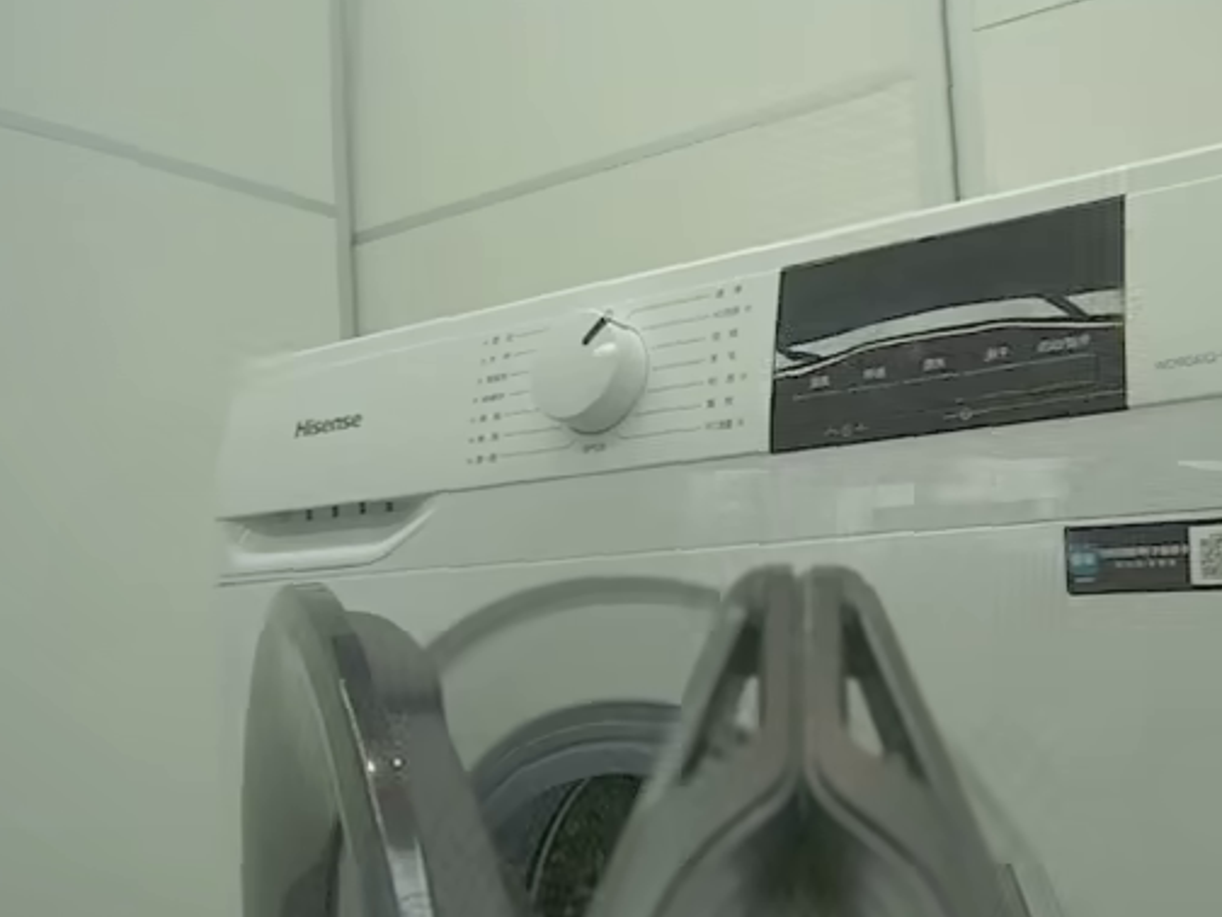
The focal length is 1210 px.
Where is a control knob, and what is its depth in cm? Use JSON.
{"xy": [592, 367], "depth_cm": 55.0}
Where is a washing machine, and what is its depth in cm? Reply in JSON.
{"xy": [1099, 738], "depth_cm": 41.9}
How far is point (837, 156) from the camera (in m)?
1.270
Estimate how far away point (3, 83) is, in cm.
131.8
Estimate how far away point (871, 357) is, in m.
0.475
